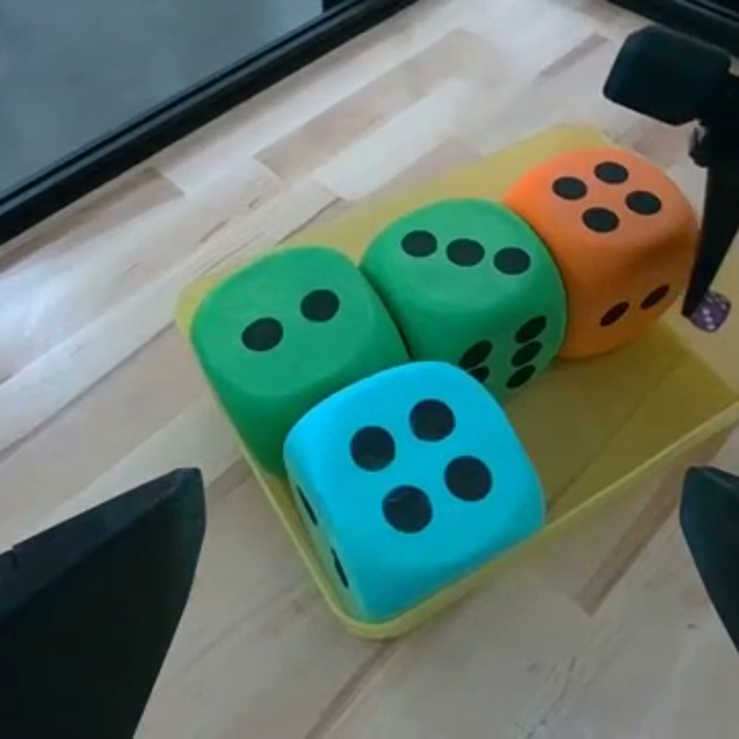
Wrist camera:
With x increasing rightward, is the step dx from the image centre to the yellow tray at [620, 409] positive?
yes

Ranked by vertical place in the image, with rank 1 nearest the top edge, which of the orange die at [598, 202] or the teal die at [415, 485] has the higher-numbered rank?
the teal die

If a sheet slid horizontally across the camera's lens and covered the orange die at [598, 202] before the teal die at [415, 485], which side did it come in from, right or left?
right

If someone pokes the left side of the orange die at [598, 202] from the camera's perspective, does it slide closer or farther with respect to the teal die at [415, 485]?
farther

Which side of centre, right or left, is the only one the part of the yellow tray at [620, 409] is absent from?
left

